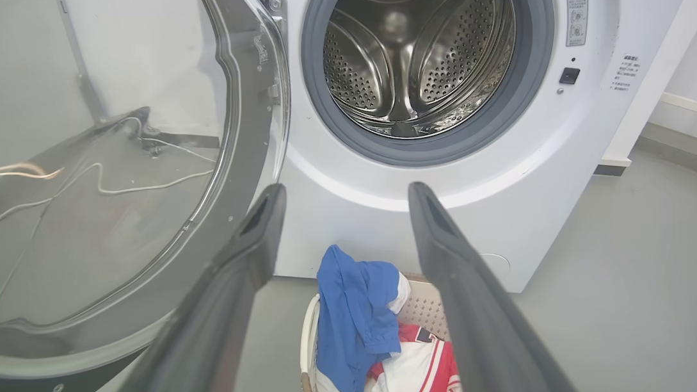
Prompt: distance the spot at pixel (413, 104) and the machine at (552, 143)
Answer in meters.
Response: 0.424 meters

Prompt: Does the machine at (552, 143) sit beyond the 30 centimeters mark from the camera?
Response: Yes

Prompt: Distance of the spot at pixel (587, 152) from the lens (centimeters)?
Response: 47.1 centimeters

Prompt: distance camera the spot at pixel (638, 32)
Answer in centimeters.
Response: 36.6 centimeters

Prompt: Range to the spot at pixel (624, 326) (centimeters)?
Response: 66.5 centimeters

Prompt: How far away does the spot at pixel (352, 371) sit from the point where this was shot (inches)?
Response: 19.1 inches

